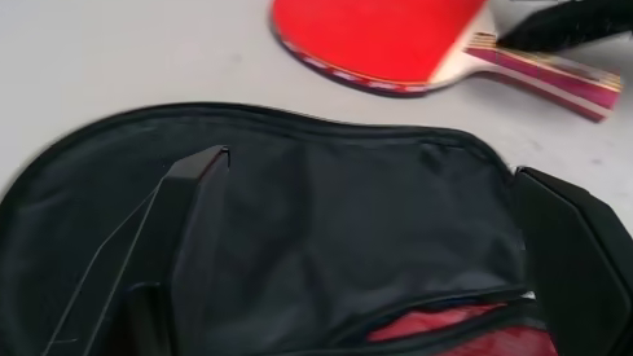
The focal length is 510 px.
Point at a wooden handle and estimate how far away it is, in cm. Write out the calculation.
Pixel: (584, 88)
Edge pixels: (476, 42), (616, 102)
Size in pixels = √((616 - 476)² + (102 - 42)²) = 152 px
True size ≈ 9.6 cm
Distance = focal length × true size / size in pixels = 510 × 9.6 / 152 = 32.2 cm
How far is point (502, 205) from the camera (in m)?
0.265
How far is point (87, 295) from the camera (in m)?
0.075
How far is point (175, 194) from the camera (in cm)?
9.7
